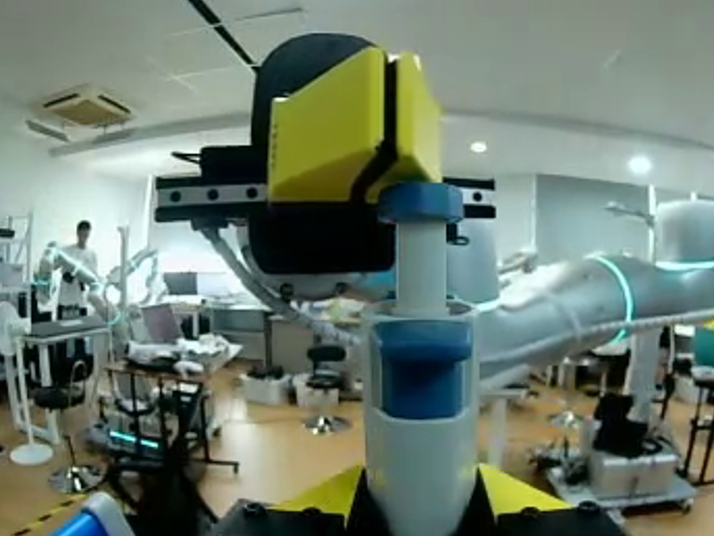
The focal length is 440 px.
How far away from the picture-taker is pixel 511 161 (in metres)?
4.690

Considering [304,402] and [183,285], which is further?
[183,285]

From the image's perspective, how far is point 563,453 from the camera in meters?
2.175

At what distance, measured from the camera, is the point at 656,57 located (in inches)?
81.63

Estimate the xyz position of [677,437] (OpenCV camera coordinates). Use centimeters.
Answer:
(238.3, 125.2, 248.9)

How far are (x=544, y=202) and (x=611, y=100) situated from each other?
2281 mm

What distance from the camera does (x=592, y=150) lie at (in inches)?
152.76

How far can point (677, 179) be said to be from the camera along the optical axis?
14.046ft

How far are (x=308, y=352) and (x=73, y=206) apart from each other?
378.2cm

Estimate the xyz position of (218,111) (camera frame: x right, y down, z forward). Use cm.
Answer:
(-131.5, -146.5, 381.0)

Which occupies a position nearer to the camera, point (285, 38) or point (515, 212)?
point (285, 38)

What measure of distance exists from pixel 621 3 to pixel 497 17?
706 mm

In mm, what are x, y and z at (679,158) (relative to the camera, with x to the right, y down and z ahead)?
(3228, -1207, 3529)

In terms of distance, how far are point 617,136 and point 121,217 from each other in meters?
6.192

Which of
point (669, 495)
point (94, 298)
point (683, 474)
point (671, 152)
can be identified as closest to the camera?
point (669, 495)

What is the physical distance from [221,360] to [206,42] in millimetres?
1985

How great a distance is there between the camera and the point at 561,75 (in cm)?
269.1

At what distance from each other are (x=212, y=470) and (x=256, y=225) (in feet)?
8.533

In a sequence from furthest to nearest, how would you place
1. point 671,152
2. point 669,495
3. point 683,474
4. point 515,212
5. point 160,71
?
point 515,212
point 671,152
point 160,71
point 683,474
point 669,495

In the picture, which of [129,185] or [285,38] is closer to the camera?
[285,38]

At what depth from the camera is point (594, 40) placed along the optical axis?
2.111 m

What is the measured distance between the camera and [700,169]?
3.670m

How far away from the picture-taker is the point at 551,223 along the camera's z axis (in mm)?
5054
